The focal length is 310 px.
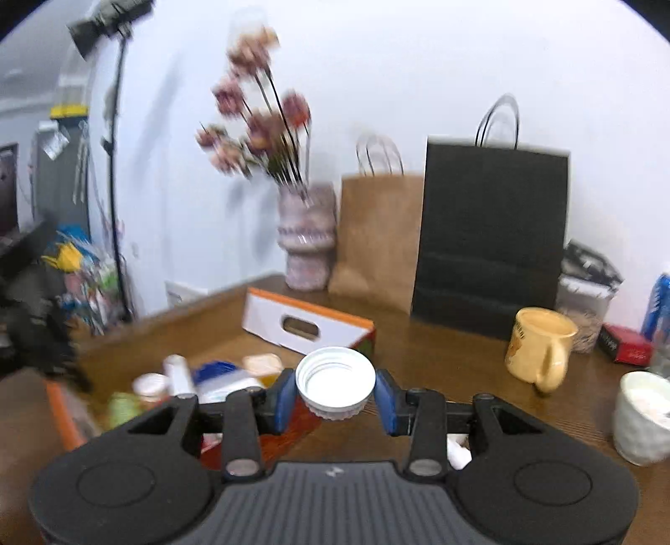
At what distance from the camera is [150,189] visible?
1228 mm

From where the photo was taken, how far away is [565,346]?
0.318 metres

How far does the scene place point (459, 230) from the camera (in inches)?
19.20

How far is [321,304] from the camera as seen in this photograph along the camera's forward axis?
63.6 centimetres

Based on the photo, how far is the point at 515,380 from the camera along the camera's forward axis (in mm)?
368

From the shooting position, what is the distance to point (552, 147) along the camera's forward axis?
432 mm

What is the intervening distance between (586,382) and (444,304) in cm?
28.4

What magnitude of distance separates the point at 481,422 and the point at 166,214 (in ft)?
4.670

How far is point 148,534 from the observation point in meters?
0.032

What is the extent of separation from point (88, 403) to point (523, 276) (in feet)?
2.119

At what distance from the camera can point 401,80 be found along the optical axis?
21.40 inches

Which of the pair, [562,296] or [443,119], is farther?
[443,119]

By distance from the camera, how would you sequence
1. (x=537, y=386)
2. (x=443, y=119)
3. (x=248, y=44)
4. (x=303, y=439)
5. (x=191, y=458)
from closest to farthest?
(x=191, y=458), (x=303, y=439), (x=537, y=386), (x=248, y=44), (x=443, y=119)

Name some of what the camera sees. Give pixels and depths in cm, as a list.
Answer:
- white cap [335, 377]: 13.5 cm
- white wall [418, 63]: 50.9 cm

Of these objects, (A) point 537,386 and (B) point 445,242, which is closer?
(A) point 537,386

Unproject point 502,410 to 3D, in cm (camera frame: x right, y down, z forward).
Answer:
(5.0, 3.2, 8.1)

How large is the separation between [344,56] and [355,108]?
0.157 m

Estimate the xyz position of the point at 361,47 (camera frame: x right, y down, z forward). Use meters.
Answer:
(0.058, -0.611, 0.557)
